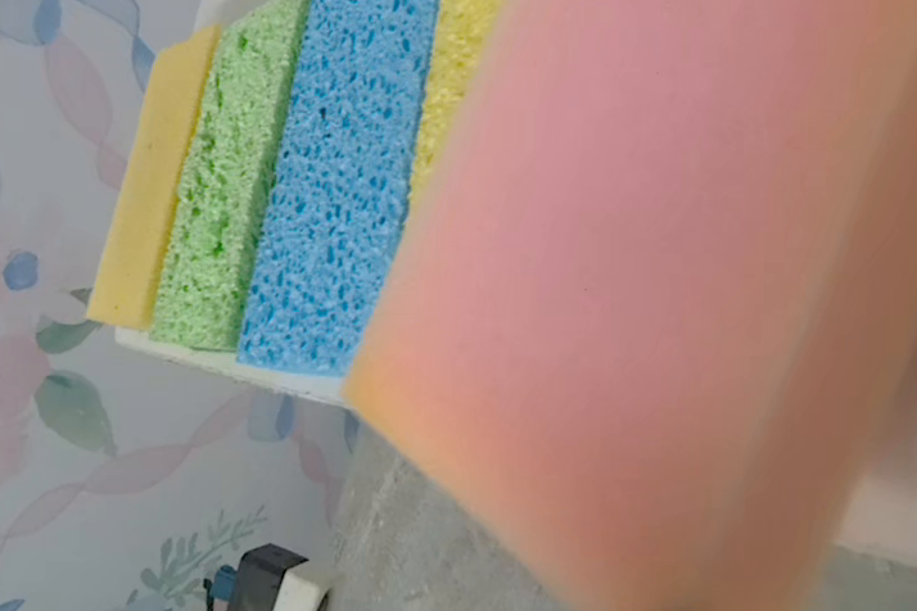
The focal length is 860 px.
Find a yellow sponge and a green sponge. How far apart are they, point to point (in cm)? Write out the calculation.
Yellow sponge: pixel (174, 93), depth ≈ 36.0 cm
Green sponge: pixel (225, 177), depth ≈ 29.8 cm
Gap across the image ≈ 5.1 cm
Depth gap = 36.0 − 29.8 = 6.2 cm
Straight-line distance = √(gap across the image² + depth gap²) = √(5.1² + 6.2²) = 8.0 cm
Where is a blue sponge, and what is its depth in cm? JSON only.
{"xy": [337, 204], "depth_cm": 23.9}
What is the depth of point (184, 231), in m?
0.309
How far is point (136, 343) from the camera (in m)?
0.370
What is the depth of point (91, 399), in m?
0.743
